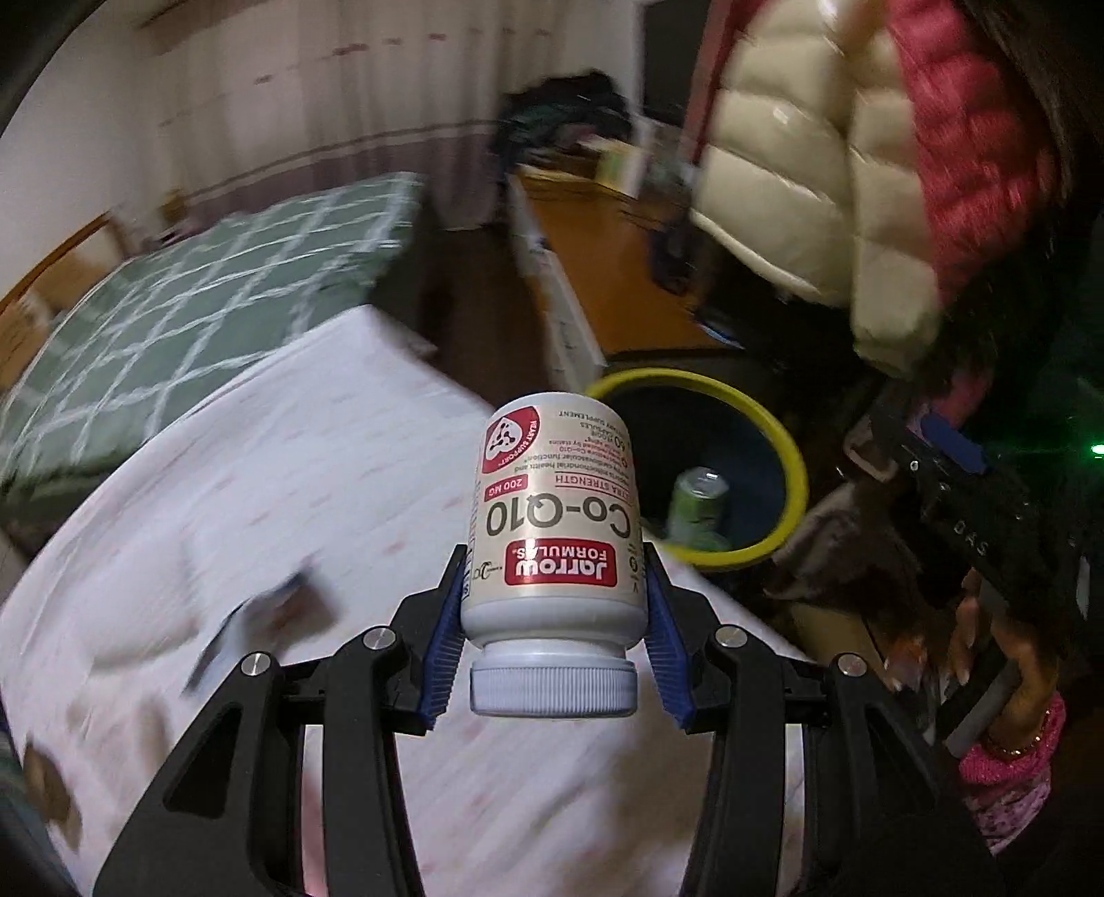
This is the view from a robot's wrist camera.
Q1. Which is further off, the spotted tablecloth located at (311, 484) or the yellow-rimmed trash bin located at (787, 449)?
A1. yellow-rimmed trash bin

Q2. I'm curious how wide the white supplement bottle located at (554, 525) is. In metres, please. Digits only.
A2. 0.042

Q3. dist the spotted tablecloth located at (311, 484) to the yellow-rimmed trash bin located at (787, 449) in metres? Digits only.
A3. 0.433

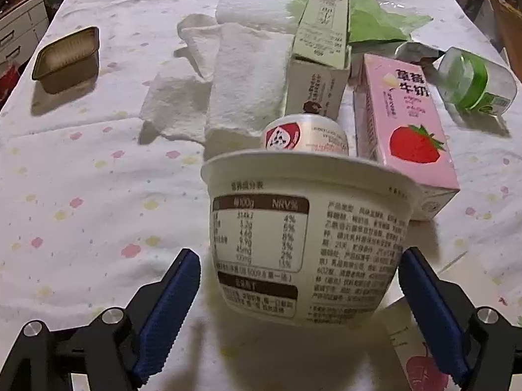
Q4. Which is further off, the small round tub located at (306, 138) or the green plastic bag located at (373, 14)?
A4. green plastic bag

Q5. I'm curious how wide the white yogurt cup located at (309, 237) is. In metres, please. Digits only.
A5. 0.067

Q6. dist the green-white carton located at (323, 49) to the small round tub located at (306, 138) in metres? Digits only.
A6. 0.055

